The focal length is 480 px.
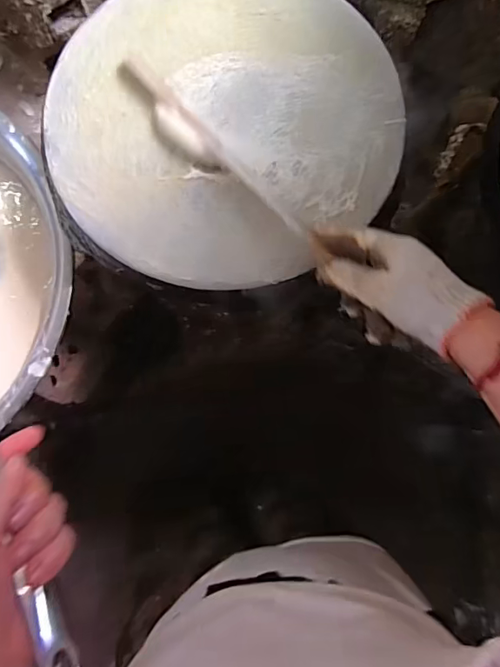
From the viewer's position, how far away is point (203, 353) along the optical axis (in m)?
0.935

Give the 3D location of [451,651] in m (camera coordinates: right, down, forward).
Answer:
(0.095, 0.148, 0.259)

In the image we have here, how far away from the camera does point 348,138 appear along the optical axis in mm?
488

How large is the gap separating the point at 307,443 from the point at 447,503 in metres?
0.638

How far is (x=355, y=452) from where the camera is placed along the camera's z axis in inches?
59.30

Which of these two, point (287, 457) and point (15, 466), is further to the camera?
point (287, 457)

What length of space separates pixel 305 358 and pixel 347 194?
1.691 ft

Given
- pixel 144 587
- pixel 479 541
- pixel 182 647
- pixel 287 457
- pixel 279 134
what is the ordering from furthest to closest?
1. pixel 479 541
2. pixel 287 457
3. pixel 144 587
4. pixel 279 134
5. pixel 182 647

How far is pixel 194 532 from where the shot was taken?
2.526 ft

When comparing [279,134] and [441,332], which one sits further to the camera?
[279,134]

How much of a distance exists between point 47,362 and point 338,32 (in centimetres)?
50.6

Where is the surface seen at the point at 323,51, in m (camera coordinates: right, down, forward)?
(0.079, -0.304, 0.493)

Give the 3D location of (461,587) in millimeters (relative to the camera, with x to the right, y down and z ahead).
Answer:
(520, 617, 1337)

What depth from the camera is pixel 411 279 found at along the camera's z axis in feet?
1.235

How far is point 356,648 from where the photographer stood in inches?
11.04

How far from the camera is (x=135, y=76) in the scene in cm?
47.0

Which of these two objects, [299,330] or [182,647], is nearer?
[182,647]

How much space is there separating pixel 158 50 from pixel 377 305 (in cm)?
35.1

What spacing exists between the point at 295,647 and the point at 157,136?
0.431 metres

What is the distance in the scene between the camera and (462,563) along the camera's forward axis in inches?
53.08

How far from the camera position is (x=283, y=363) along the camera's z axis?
961 millimetres

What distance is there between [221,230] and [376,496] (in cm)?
120.9

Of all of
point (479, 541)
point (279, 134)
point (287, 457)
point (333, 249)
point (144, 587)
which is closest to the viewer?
point (333, 249)
